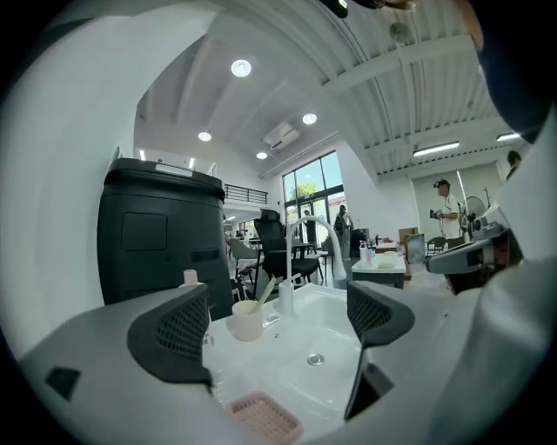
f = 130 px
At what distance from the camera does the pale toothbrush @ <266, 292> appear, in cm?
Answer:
32.0 centimetres
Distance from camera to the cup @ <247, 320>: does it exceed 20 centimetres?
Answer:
yes
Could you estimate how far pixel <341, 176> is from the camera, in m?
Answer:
4.630 metres
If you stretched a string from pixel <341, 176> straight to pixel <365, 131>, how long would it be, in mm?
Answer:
2854 millimetres
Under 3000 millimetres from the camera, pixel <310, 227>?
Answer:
no
